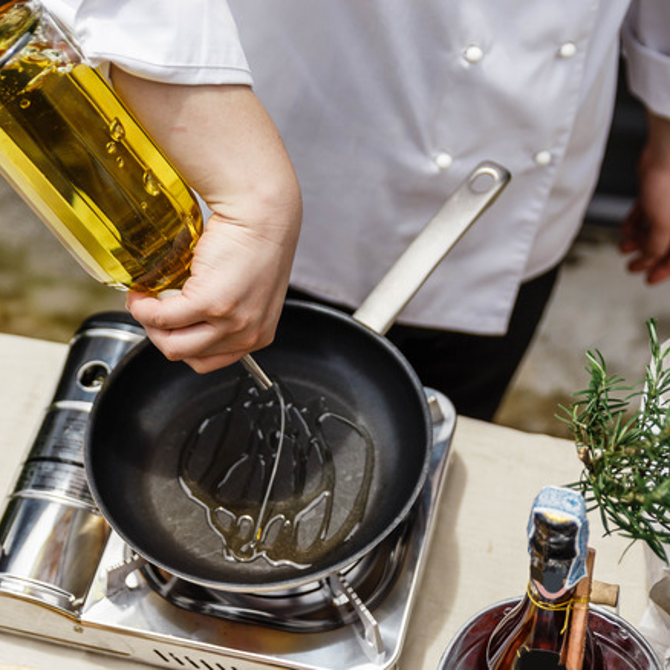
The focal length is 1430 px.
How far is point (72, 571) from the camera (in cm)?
102.6
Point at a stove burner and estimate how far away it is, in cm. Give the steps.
Position in the image: (292, 600)
Edges: (161, 597), (403, 569)
Apparent span = √((403 - 161)² + (597 - 569)²) = 244 px
Actual span ≈ 17.2 cm
Depth = focal length × actual span / apparent span = 1430 × 17.2 / 244 = 100.8 cm
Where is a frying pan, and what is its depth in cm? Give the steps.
Position in the image: (216, 401)
Edges: (127, 542), (507, 181)
Apparent span = √((507 - 127)² + (542 - 181)²) = 524 px
Actual span ≈ 39.1 cm
Depth = focal length × actual span / apparent span = 1430 × 39.1 / 524 = 106.7 cm
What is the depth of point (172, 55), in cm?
90.2
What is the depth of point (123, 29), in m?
0.895
